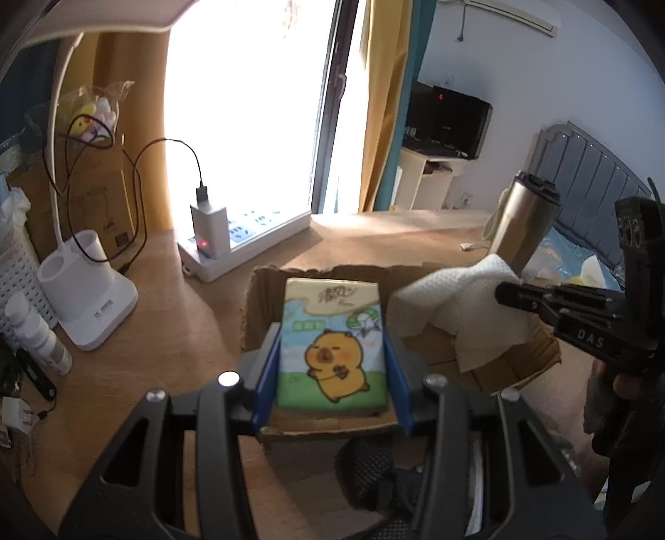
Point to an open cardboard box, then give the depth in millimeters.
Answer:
(265,287), 198 millimeters

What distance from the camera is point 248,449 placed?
14.3 cm

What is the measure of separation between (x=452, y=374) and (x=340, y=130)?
1.16 meters

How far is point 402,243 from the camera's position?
385mm

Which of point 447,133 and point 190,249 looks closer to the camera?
point 190,249

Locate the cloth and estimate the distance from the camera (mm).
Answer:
(457,308), 202 mm

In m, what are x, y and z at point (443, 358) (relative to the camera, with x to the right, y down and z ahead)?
(0.111, 0.088, 0.223)

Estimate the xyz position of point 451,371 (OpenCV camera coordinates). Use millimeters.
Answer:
(117, 100, 212)

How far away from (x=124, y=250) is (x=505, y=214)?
0.55 m

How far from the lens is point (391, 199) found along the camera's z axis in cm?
118.9

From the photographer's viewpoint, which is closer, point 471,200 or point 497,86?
point 497,86

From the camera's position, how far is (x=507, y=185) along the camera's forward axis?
161.2 cm

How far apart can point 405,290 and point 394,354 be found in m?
0.13

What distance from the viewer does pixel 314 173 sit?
3.884 ft

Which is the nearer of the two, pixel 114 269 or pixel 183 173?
pixel 114 269

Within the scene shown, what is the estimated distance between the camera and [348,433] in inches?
4.53

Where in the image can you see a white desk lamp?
(87, 299)

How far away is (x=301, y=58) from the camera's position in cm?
82.8

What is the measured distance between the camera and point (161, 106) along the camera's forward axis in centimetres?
27.3

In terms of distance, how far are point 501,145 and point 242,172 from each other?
183.3 cm

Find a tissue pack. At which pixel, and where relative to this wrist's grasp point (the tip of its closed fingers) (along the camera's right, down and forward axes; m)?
(331,345), offset (0.000, -0.003, -0.027)
